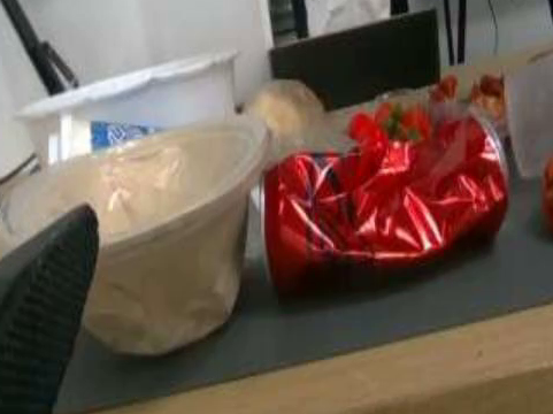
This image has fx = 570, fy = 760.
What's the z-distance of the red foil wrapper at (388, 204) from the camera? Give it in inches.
12.0 in
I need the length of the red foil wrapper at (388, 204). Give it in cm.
12.9 cm
